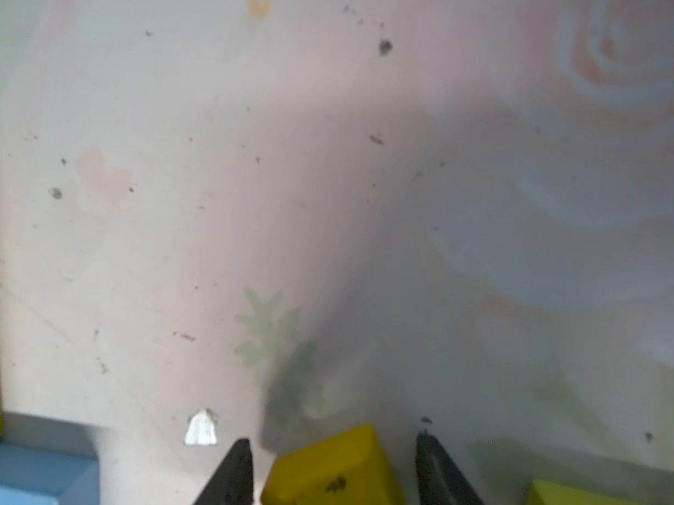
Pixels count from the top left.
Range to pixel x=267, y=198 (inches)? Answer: 3.8 inches
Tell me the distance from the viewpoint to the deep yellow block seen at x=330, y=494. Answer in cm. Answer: 8.7 centimetres
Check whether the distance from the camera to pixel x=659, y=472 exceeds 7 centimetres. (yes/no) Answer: Yes
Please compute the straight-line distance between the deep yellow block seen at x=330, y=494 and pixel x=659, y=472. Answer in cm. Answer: 8.1 centimetres
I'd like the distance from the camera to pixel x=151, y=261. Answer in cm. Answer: 10.1 centimetres
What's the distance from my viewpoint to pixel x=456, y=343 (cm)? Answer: 9.6 centimetres
